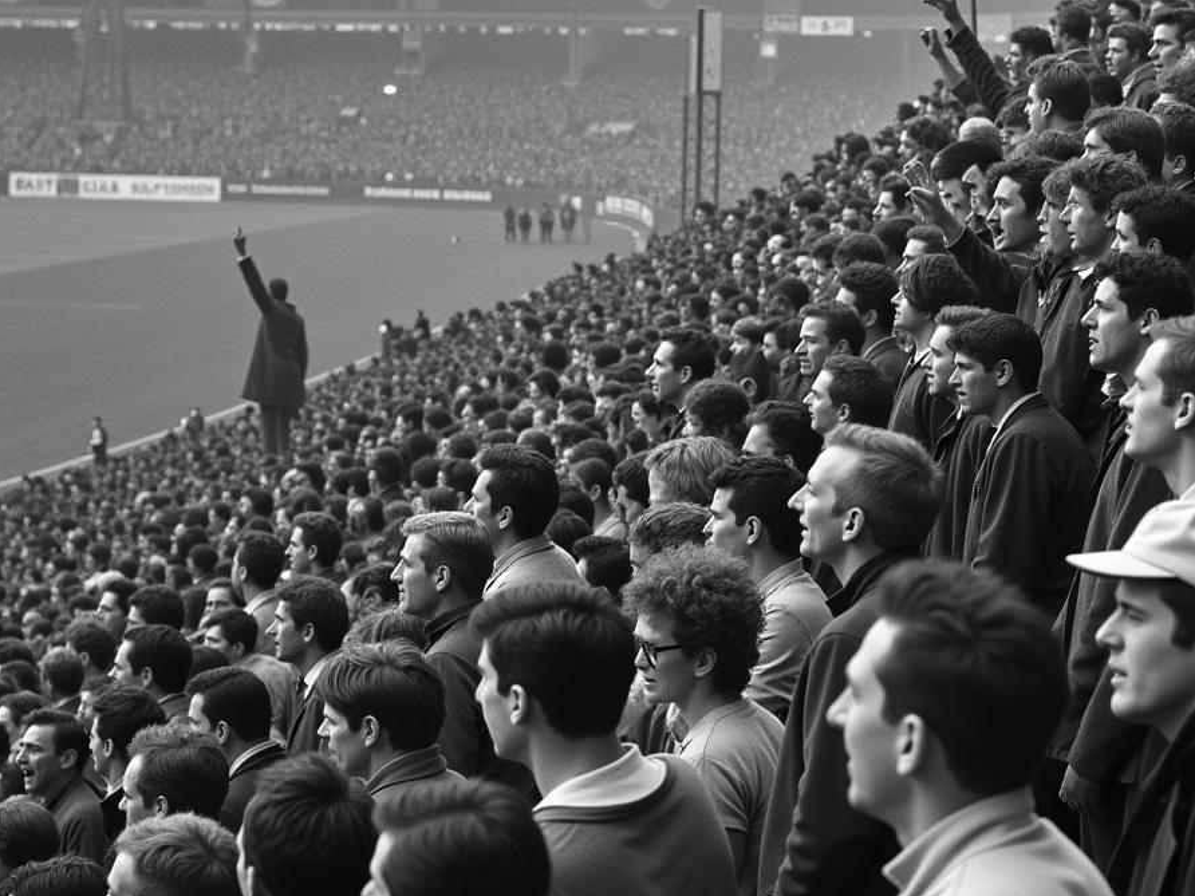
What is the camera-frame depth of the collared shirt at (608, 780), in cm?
350.2
